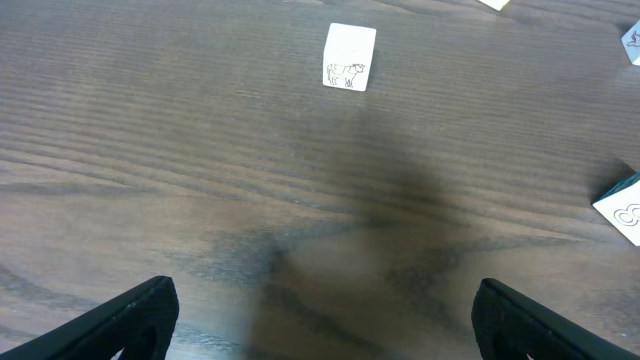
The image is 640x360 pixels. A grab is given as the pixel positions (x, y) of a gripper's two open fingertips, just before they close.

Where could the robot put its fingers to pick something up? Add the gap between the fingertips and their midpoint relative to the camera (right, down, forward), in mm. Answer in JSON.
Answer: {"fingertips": [[310, 61], [384, 72]], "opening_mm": 53, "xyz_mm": [18, -80, 228]}

